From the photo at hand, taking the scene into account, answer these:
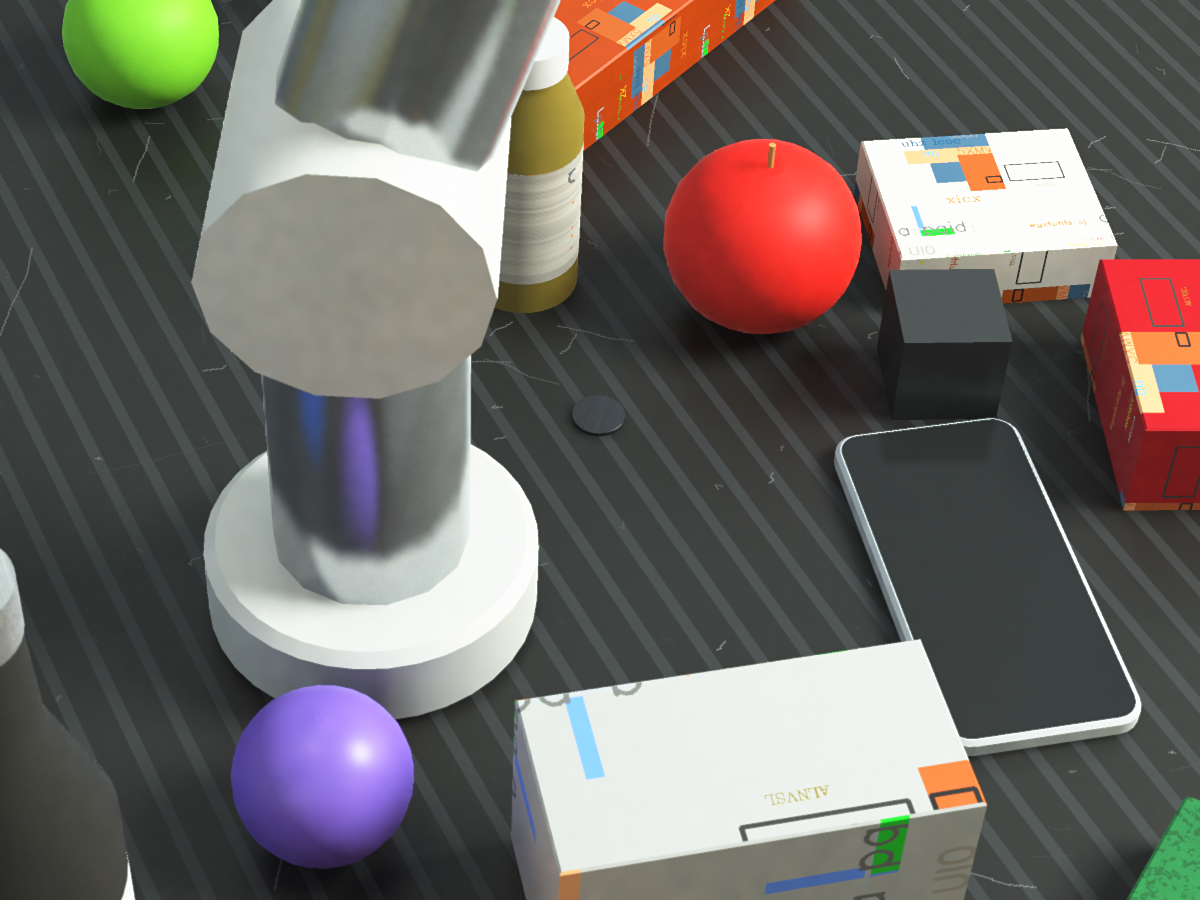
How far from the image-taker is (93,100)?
1.076 m

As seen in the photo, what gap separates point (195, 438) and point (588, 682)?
0.182 metres

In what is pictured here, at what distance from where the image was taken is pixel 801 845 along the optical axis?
74.5 centimetres

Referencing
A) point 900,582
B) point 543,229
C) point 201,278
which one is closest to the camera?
point 201,278

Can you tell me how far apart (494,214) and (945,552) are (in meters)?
0.251

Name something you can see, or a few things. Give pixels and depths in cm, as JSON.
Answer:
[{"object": "box", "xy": [749, 785], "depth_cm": 75.2}, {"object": "coin", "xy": [598, 415], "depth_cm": 95.5}]

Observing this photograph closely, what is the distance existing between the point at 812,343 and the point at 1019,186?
10.9cm

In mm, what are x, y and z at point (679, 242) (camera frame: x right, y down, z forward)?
(30, -78, 960)

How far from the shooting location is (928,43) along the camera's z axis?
1.126 metres

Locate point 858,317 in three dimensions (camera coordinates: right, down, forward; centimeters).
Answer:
(10.1, -5.2, 100.1)

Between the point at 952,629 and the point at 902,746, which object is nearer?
the point at 902,746

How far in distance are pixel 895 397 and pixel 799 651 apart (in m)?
0.121

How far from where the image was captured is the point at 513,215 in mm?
960

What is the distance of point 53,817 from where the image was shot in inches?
24.70

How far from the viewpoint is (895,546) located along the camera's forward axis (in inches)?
35.69

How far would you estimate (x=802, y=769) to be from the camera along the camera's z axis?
0.757m

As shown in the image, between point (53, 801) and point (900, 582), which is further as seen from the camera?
point (900, 582)

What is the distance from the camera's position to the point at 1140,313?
946 mm
